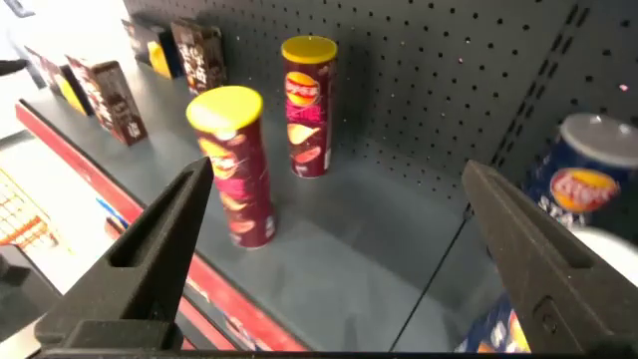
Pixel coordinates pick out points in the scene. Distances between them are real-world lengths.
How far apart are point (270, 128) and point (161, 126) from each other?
230mm

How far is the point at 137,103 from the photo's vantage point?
73.0 centimetres

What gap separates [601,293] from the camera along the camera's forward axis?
6.7 cm

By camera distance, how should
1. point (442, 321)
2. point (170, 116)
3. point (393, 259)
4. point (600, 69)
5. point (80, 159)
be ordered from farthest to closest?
1. point (170, 116)
2. point (80, 159)
3. point (393, 259)
4. point (442, 321)
5. point (600, 69)

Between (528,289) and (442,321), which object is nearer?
(528,289)

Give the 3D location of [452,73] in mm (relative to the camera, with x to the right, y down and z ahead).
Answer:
(156, -122, 378)

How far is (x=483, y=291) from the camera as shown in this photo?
0.402 m

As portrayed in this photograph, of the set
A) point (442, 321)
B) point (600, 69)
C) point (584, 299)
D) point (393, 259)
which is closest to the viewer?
point (584, 299)

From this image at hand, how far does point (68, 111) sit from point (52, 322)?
2.781ft

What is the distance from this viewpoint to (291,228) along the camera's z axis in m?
0.470

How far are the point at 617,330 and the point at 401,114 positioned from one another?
41.6 cm

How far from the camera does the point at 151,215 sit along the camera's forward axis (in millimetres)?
90

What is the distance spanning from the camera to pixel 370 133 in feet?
1.676

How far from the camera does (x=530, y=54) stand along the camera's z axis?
12.57 inches

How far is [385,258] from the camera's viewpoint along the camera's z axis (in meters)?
0.436

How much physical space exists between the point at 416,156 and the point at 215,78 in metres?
0.425

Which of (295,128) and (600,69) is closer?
(600,69)

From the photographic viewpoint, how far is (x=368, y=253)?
44.0 centimetres

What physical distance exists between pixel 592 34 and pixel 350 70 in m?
0.270

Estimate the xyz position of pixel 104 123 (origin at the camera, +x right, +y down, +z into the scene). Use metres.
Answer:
(-0.398, -0.102, 0.599)

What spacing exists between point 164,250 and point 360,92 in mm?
436

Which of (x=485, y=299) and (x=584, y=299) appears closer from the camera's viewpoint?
(x=584, y=299)

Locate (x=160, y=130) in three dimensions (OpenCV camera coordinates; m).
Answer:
(-0.318, -0.097, 0.655)
